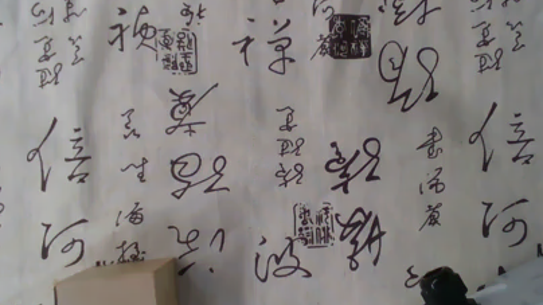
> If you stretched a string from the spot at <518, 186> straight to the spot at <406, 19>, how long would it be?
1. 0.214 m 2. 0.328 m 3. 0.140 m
3.
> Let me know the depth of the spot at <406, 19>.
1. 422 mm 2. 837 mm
1.
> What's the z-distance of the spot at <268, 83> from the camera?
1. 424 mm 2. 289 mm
1.
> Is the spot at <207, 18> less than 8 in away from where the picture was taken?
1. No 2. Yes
1.
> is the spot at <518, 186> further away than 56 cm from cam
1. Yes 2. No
2.
